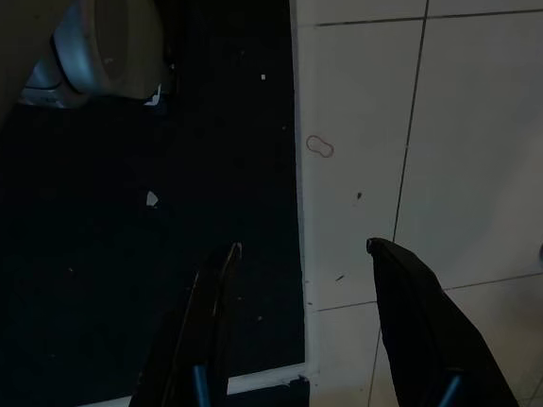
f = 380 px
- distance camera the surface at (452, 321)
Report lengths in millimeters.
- Maybe 74 millimeters.
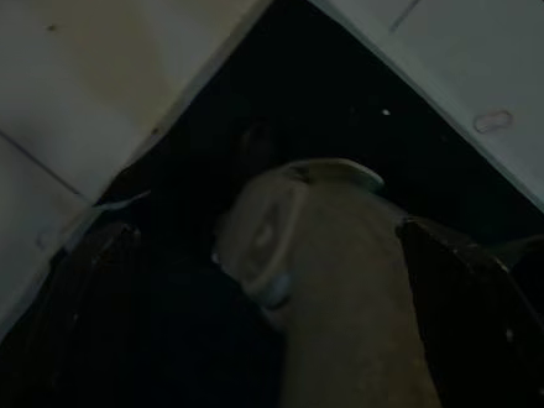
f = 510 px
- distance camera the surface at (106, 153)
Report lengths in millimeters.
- Maybe 553 millimeters.
